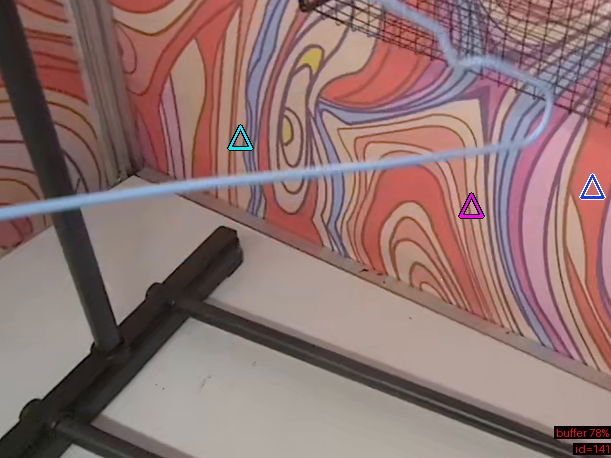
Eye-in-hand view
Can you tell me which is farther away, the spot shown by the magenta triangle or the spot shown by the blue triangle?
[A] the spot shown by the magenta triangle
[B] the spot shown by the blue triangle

[A]

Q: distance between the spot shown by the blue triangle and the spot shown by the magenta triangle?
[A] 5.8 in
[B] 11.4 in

[A]

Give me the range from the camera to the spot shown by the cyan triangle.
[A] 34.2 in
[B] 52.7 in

[A]

